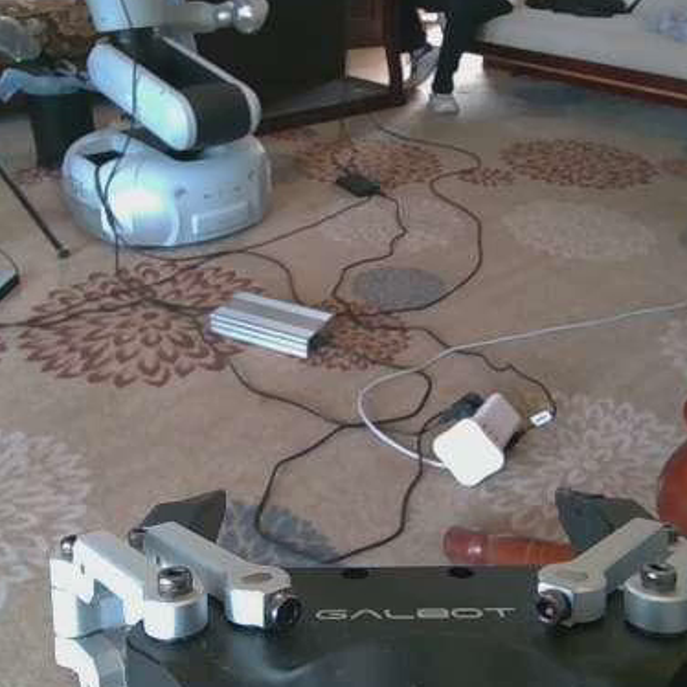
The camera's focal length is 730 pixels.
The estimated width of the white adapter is 0.10 m.
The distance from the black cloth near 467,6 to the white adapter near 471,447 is 2.65 m.
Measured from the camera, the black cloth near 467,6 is 3.25 m away.
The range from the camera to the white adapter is 1.22 m.
